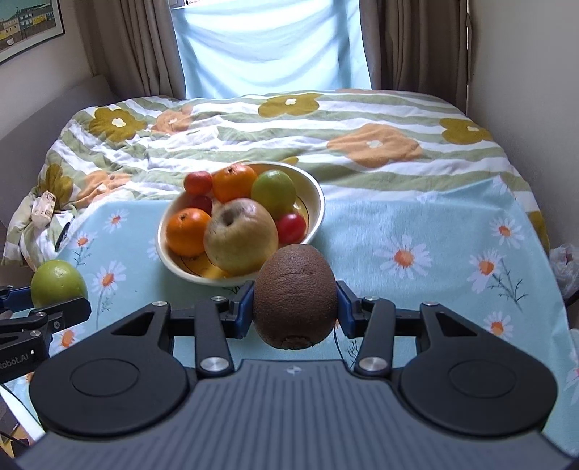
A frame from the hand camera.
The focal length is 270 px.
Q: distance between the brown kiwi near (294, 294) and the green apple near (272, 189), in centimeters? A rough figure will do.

The distance from the brown kiwi near (294, 294) to the green apple near (272, 189) is 20 centimeters.

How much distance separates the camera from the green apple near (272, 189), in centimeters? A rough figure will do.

The green apple near (272, 189) appears at a camera distance of 30 centimeters.

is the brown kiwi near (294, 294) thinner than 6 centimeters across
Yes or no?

Yes.

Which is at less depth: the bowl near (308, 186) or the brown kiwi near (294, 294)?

In the depth comparison of the bowl near (308, 186) and the brown kiwi near (294, 294), the closer one is the brown kiwi.

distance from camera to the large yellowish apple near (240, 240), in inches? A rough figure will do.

Seen from the camera, the large yellowish apple near (240, 240) lies at a depth of 9 inches.

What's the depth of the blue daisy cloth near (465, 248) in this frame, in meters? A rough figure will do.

Measured from the camera, the blue daisy cloth near (465, 248) is 0.26 meters away.

